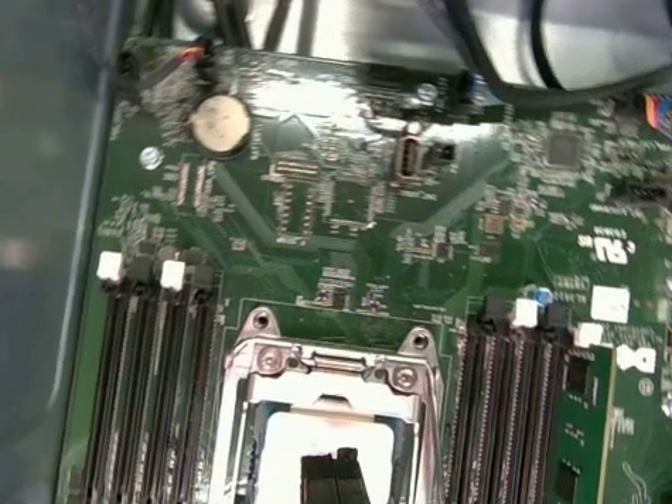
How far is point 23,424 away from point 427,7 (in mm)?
205

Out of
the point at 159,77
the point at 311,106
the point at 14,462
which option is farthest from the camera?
the point at 311,106

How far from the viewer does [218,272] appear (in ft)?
0.640

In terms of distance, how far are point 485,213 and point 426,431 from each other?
0.079 metres

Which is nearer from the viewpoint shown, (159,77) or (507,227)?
(159,77)

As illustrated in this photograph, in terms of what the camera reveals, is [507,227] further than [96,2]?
Yes

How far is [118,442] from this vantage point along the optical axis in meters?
0.186

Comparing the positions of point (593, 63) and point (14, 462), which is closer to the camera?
point (14, 462)

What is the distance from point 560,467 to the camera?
0.614 ft

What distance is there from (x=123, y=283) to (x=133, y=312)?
0.011 m

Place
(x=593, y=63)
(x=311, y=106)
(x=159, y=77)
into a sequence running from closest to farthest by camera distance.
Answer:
(x=159, y=77), (x=311, y=106), (x=593, y=63)

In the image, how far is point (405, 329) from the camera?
19.9 centimetres

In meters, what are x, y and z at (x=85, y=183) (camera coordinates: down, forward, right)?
(-0.024, 0.187, -0.086)

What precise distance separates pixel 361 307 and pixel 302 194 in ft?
0.148

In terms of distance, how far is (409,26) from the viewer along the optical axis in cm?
22.0

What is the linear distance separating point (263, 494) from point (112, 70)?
0.146 meters

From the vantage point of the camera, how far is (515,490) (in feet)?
0.639

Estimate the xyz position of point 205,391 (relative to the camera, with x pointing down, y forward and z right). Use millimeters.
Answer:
(48, 190, -45)

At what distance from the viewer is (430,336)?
0.198 metres

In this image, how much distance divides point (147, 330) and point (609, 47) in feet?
0.672

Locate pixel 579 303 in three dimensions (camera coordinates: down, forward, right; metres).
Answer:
(0.018, 0.204, 0.086)

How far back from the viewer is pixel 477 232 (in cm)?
20.3

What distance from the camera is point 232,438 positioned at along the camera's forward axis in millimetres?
189
